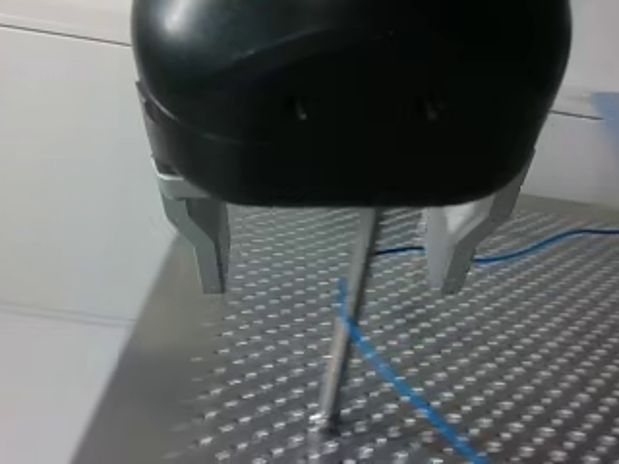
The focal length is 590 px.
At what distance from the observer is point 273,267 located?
1.652 ft

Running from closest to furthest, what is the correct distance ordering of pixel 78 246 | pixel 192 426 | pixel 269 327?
pixel 192 426 → pixel 269 327 → pixel 78 246

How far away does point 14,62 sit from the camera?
115.9cm

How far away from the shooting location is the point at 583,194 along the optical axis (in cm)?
128.2

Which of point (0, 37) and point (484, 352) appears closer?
point (484, 352)

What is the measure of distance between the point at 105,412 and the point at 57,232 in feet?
3.658

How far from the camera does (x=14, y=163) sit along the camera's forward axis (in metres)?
1.254

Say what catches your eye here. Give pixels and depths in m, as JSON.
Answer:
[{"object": "upright post", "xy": [343, 339], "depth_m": 0.317}]

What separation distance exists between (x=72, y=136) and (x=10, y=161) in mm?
155

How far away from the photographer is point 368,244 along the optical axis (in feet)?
0.954

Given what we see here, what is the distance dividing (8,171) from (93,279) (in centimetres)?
30.8

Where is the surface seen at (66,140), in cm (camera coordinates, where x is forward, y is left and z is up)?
(123.0, 51.2, 19.4)

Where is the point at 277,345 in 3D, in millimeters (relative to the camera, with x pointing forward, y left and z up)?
(411, 22, -80)

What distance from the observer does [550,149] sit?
123.8 cm

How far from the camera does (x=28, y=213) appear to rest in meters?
1.309

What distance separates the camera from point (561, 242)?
0.664 meters

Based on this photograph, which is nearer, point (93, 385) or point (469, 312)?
point (469, 312)

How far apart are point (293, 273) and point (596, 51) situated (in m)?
1.124
